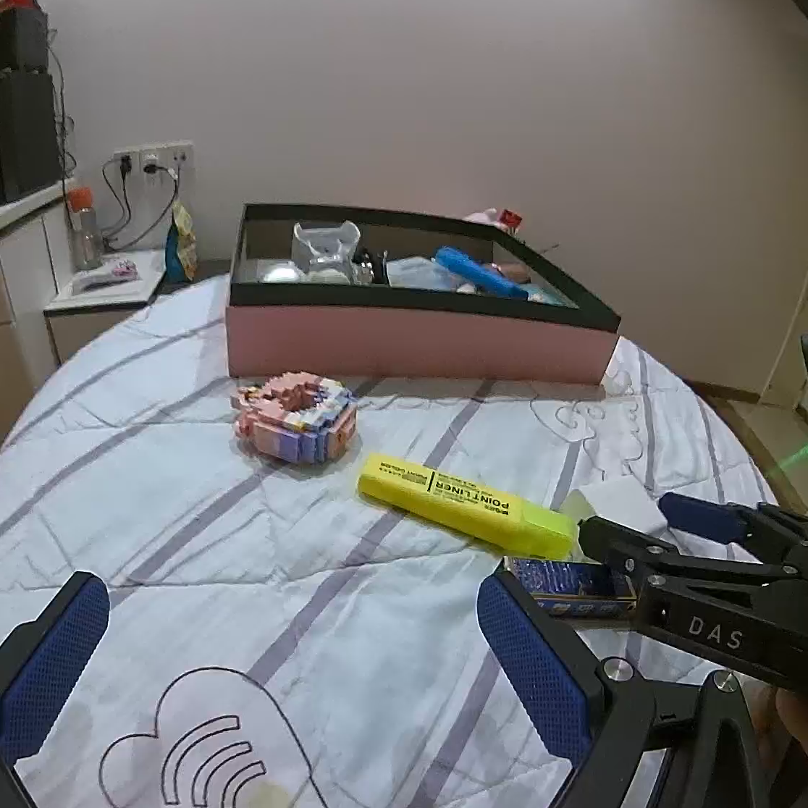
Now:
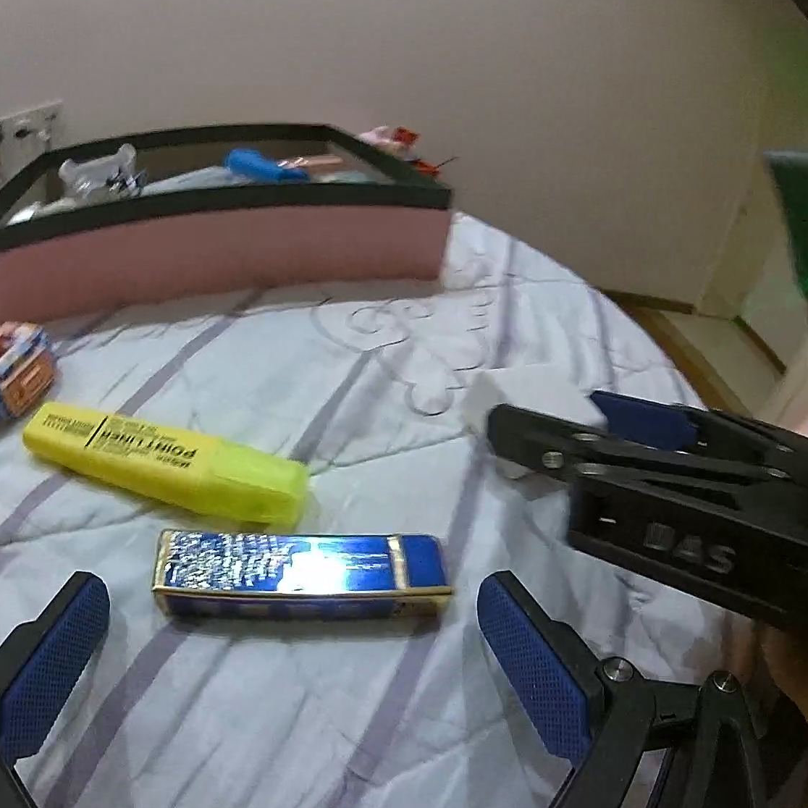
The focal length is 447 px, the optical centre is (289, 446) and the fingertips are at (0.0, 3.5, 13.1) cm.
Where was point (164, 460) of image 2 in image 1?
[490, 509]
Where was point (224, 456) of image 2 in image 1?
[527, 509]
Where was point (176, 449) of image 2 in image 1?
[495, 501]
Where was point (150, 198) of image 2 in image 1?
[407, 290]
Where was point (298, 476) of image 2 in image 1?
[570, 525]
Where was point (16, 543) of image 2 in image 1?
[370, 564]
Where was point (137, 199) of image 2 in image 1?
[397, 288]
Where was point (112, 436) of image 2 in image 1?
[445, 487]
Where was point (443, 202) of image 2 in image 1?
[614, 327]
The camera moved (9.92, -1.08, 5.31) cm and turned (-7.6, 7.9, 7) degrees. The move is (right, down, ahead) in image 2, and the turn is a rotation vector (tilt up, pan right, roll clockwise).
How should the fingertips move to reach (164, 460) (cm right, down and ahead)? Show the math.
In image 1: (490, 509)
Lens distortion: too large to triangulate
Depth by eye ~ 13.2 cm
Right of the camera = (x - centre x) * depth / focal length = (164 - 289) * 13.2 / 447 = -3.7 cm
Down from the camera = (y - centre y) * depth / focal length = (460 - 446) * 13.2 / 447 = 0.4 cm
From the fingertips = (right, down, depth) - fingertips = (-3.7, 0.4, 13.2) - (0.0, 3.5, 13.1) = (-3.7, -3.1, 0.1) cm
Between the fingers? no
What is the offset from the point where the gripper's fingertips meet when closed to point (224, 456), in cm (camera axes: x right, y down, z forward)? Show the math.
In image 1: (527, 509)
Lens distortion: too large to triangulate
Depth by eye ~ 13.4 cm
Right of the camera = (x - centre x) * depth / focal length = (224 - 289) * 13.4 / 447 = -1.9 cm
Down from the camera = (y - centre y) * depth / focal length = (456 - 446) * 13.4 / 447 = 0.3 cm
From the fingertips = (right, down, depth) - fingertips = (-1.9, 0.3, 13.4) - (0.0, 3.5, 13.1) = (-1.9, -3.2, 0.3) cm
Between the fingers? no
